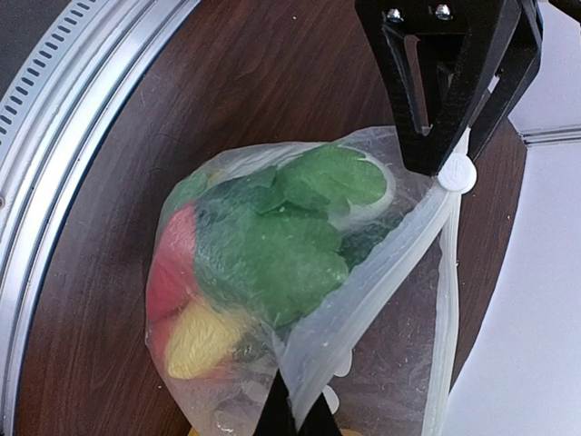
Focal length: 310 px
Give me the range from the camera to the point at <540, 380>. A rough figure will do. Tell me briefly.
It's 388 millimeters away.
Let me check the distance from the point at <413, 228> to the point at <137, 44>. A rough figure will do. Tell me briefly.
That's roughly 314 millimeters.
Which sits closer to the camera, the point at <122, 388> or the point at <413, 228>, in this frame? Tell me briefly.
The point at <413, 228> is closest.
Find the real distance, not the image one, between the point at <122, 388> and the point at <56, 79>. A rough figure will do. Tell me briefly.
Estimated: 331 millimeters.
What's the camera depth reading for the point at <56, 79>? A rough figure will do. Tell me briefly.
Maybe 222 millimeters.
